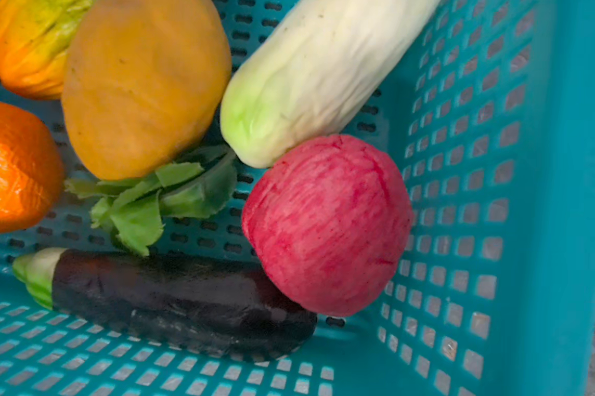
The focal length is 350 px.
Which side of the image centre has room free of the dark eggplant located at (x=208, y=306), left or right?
Right.

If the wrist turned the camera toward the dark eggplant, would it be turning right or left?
Left.

